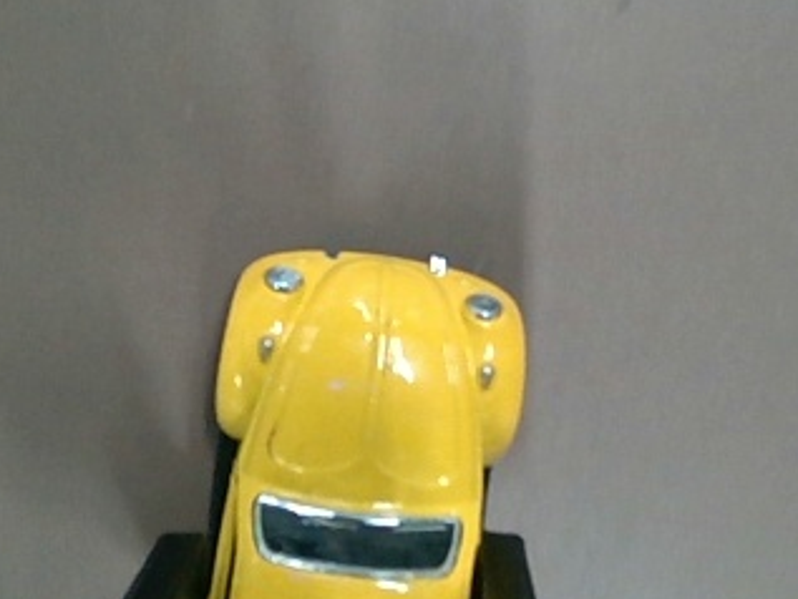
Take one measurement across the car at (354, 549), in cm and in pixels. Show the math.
Physical span ≈ 3.7 cm
Opposite edges: (217, 534), (475, 563)
Apparent span = √((475 − 217)² + (563 − 534)²) = 260 px
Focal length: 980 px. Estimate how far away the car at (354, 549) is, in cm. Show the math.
Distance from the camera = focal length × physical span / apparent span = 980 × 3.7 / 260 = 13.9 cm
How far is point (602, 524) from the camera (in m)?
0.17
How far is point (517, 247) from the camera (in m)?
0.17
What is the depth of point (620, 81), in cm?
16.5
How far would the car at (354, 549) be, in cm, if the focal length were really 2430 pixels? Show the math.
Distance from the camera = focal length × physical span / apparent span = 2430 × 3.7 / 260 = 34.6 cm
